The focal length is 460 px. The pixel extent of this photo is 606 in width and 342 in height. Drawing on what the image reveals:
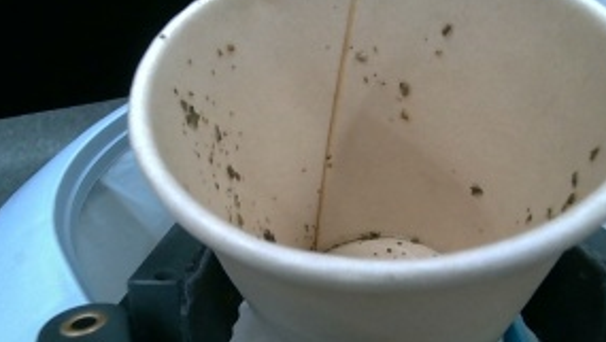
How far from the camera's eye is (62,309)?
118mm

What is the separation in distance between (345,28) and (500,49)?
30 millimetres

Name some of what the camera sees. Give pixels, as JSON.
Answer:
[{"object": "paper cup", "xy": [396, 179]}]

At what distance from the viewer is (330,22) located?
92 millimetres

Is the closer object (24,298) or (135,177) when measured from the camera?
(24,298)

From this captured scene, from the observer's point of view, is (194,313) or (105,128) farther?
(105,128)

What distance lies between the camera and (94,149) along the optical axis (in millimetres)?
163

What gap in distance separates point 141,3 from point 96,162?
1385 mm

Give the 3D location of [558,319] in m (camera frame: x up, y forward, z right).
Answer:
(-0.026, 0.077, 0.045)

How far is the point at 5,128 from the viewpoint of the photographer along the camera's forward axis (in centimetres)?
161.1

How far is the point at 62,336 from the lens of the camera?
0.207ft

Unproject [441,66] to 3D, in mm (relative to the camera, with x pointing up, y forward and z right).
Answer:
(21, 91, 28)

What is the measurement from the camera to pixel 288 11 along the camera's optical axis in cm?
8.8

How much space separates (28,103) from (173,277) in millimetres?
1772

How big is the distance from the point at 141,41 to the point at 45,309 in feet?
4.900

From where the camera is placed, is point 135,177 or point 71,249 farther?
point 135,177

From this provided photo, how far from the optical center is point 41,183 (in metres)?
0.149

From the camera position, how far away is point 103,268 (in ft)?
0.545
